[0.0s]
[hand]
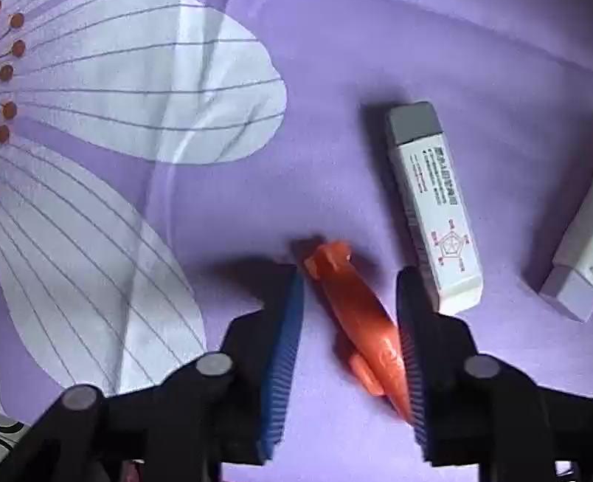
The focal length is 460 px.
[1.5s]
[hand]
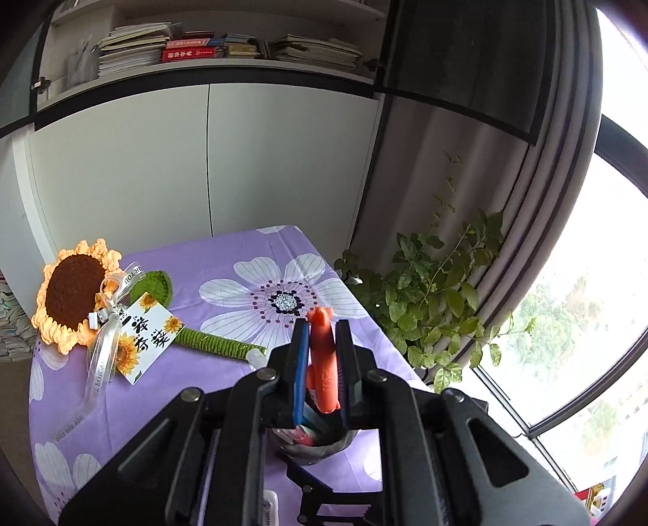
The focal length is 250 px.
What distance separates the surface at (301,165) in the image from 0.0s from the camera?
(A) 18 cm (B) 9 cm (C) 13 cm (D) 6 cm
(C)
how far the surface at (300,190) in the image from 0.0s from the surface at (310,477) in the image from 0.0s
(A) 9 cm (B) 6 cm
(A)
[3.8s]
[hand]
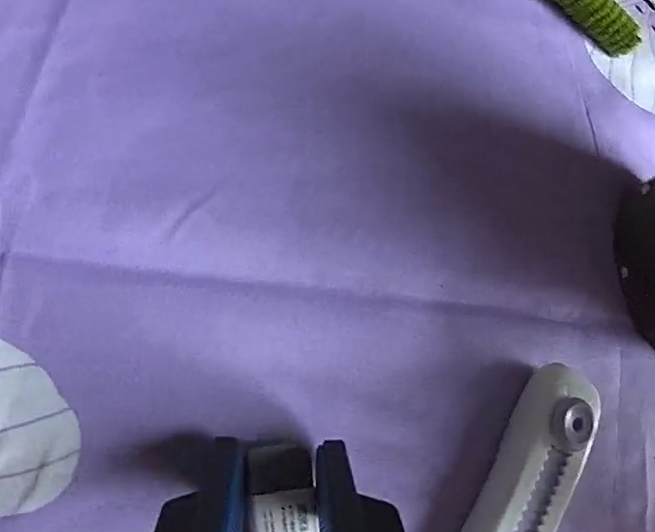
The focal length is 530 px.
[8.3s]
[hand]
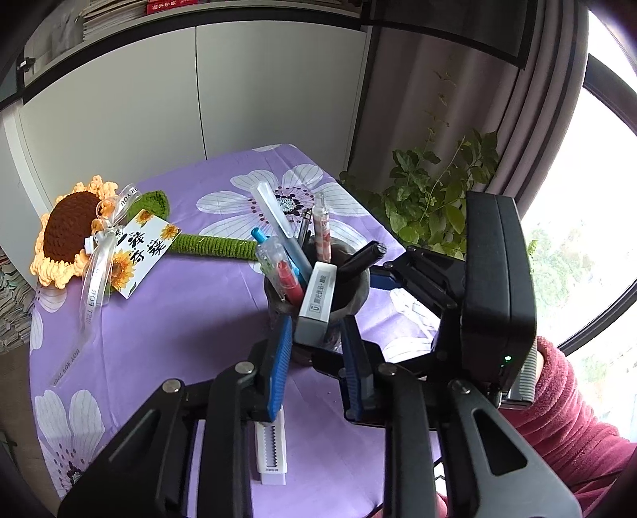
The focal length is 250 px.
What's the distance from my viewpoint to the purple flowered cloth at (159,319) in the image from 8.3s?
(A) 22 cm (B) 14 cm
(A)
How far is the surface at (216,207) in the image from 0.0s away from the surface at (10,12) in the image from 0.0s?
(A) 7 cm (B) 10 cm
(B)
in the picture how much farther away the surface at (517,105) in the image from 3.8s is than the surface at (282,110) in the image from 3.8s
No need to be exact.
3 cm
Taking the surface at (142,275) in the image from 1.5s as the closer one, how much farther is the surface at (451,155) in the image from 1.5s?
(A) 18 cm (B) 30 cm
(B)
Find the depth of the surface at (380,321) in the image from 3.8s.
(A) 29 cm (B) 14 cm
(B)
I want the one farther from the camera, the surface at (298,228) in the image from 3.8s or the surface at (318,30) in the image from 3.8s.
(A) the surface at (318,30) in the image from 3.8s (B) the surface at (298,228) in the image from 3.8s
(A)
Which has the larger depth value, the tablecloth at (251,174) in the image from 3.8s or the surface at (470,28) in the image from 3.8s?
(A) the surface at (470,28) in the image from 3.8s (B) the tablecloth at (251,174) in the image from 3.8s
(A)
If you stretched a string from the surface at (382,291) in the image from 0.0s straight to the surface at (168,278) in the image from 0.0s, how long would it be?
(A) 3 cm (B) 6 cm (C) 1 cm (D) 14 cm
(B)
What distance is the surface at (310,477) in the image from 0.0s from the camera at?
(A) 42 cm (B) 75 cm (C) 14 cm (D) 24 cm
(C)
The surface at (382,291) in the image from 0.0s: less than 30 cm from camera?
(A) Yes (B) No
(A)
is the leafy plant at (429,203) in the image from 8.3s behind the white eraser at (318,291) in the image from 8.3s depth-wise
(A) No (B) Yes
(B)
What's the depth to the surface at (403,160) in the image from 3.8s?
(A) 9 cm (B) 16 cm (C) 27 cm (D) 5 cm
(B)
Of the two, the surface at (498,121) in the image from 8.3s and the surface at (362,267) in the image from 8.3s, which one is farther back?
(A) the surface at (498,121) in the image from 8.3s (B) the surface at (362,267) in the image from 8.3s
(A)
